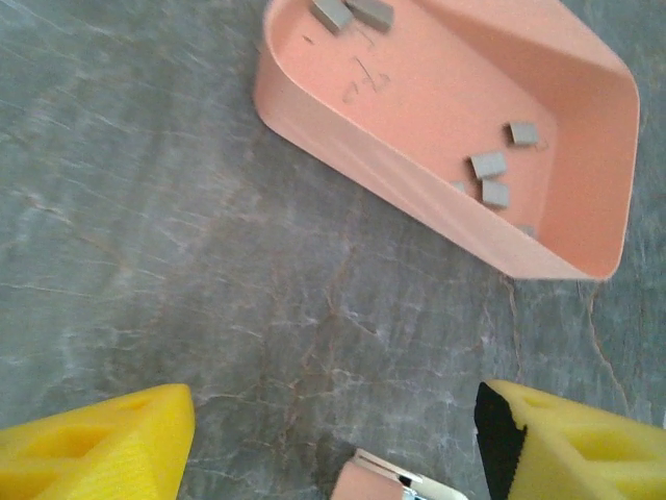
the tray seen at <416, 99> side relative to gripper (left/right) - right
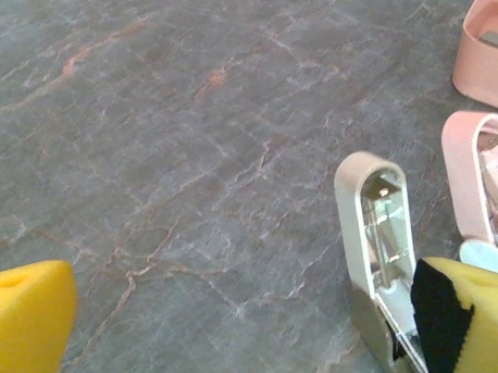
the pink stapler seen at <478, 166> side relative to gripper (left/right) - right
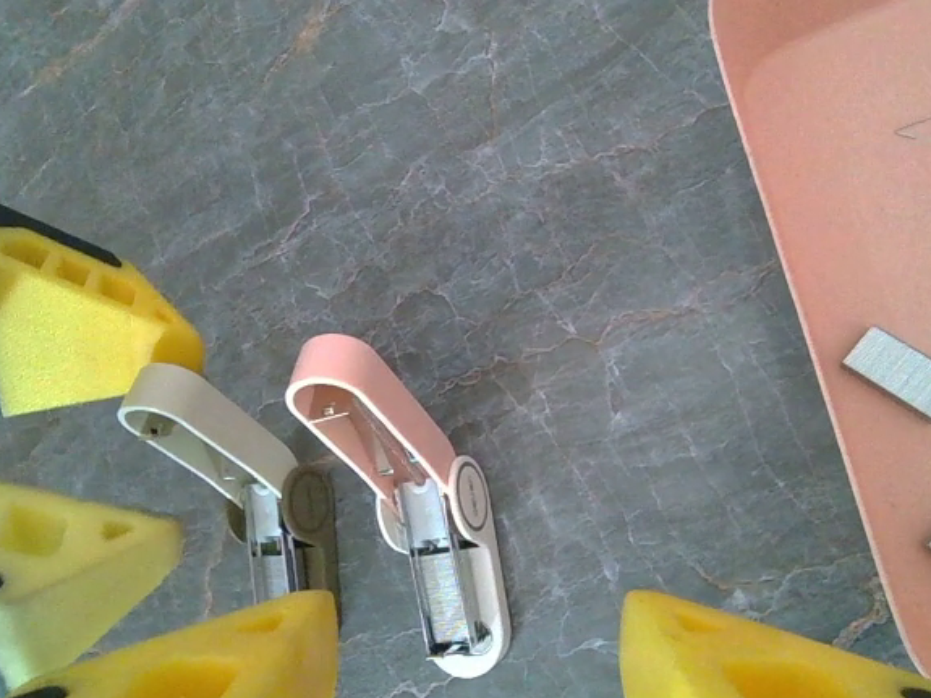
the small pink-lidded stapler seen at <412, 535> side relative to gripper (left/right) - left
